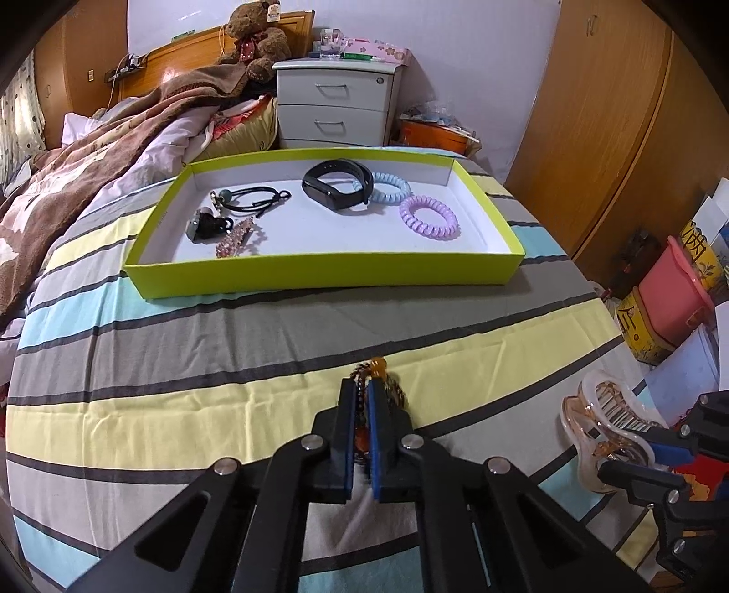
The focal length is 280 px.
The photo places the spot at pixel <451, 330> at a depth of 169 millimetres.
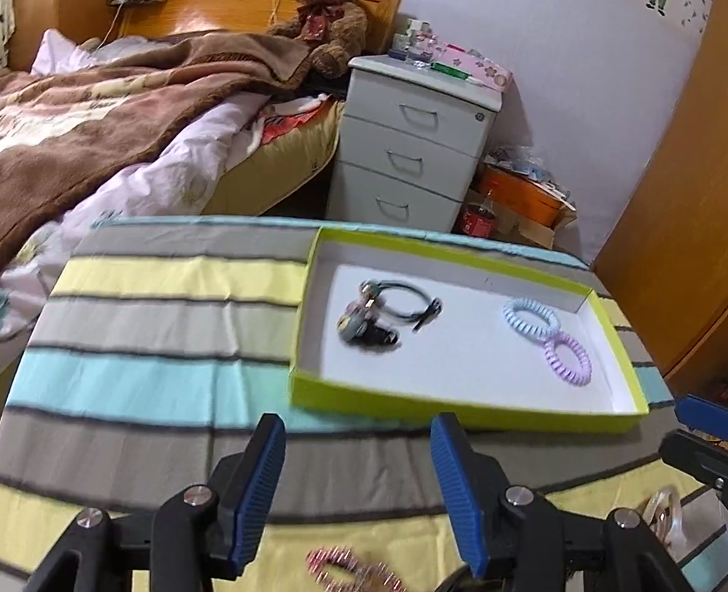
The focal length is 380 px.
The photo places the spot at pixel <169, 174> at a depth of 495 millimetres.
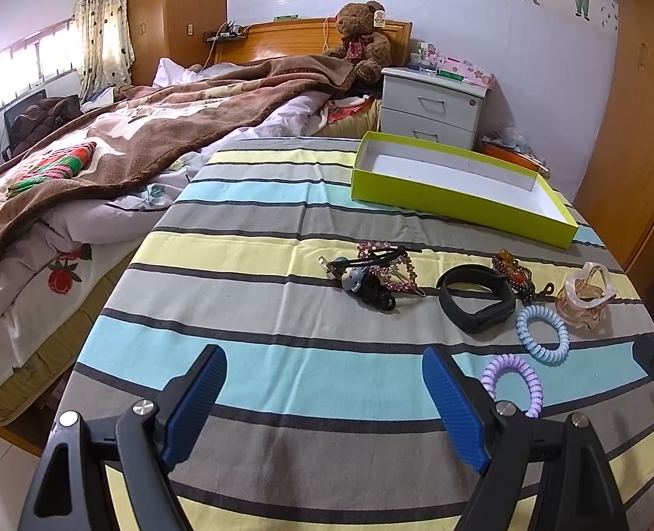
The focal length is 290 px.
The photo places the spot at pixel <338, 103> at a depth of 988 millimetres.
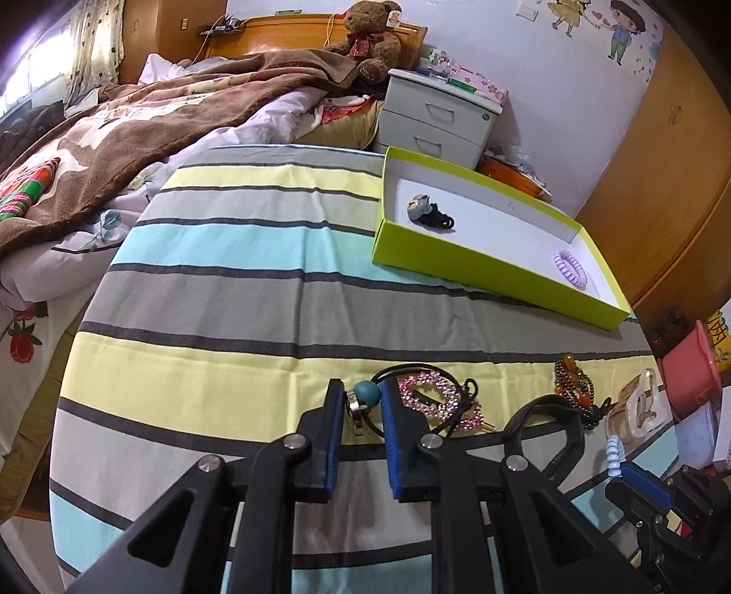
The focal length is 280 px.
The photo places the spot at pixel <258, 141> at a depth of 440 millimetres.
